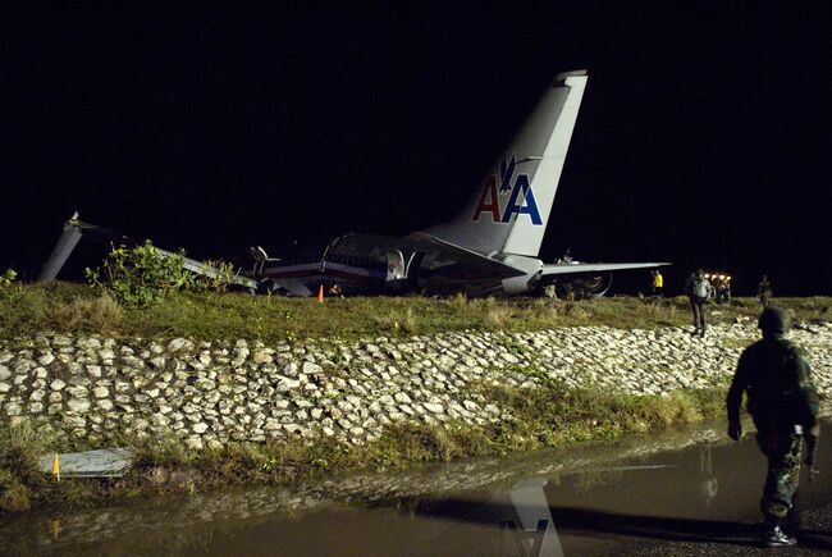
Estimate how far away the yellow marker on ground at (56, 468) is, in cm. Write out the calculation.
Endpoints: (56, 452), (56, 480)
Actual size ≈ 34.6 cm
Size in pixels = 480 − 452 = 28 px
Focal length ≈ 760 px
Depth = focal length × actual size / size in pixels = 760 × 34.6 / 28 = 939.1 cm
